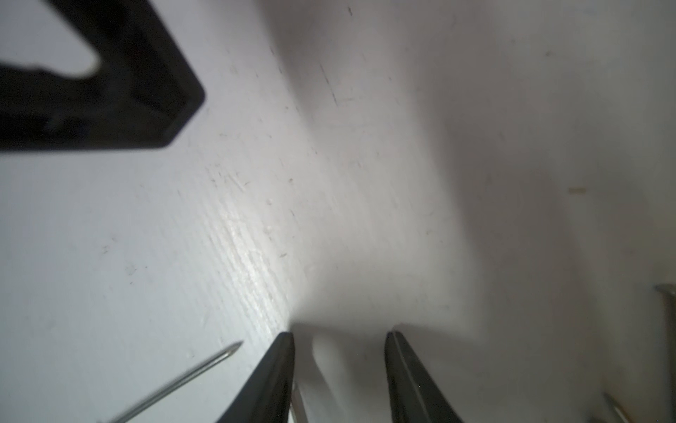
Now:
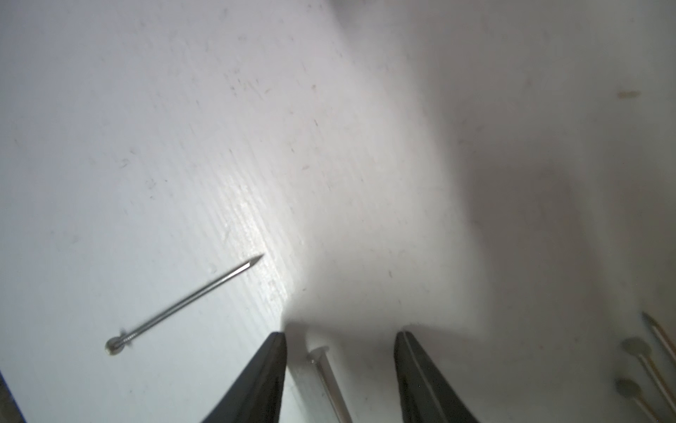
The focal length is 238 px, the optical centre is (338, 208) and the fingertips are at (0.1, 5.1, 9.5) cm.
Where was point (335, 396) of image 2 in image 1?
out of view
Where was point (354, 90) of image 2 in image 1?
[329, 184]
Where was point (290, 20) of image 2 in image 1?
[268, 119]
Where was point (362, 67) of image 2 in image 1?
[335, 163]
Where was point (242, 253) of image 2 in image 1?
[221, 339]
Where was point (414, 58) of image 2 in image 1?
[384, 156]
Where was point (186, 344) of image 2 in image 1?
out of view
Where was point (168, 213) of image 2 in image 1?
[147, 299]
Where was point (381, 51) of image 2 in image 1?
[353, 149]
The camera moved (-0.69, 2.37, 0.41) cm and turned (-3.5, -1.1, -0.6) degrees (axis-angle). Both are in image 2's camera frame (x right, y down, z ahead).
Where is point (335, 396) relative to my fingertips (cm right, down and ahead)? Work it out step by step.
In image 1: out of view, so can't triangulate
Estimated depth ≈ 9.3 cm
Right of the camera ≈ -0.1 cm
Down from the camera ≈ 6.8 cm
From the fingertips = (right, down, depth) - fingertips = (-0.1, 6.8, 9.3) - (0.1, 5.1, 9.5) = (-0.2, 1.7, -0.2) cm
Would closing now pinch that exact spot? maybe
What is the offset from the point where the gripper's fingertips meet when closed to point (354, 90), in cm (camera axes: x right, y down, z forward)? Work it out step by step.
In image 1: (329, 184)
Lens distortion: small
Corrected for the turn = (329, 184) rotated by (3.5, 1.1, 0.6) degrees = (334, 169)
Parallax in y = 169 - 90 = 79 px
Pixels from centre = 169 - 208 = -39 px
Depth = (focal length · move down - pixels from centre · move ahead) / parallax = (238 · 2.37 - (-39) · 0.41) / 79 = (564.06 - (-15.99)) / 79 = 580.05 / 79 = 7.3 cm
Right of the camera ≈ 0.5 cm
Down from the camera ≈ -3.4 cm
From the fingertips = (right, down, depth) - fingertips = (0.5, -3.4, 7.3) - (0.1, 5.1, 9.5) = (0.4, -8.5, -2.2) cm
Would closing now pinch that exact spot? no
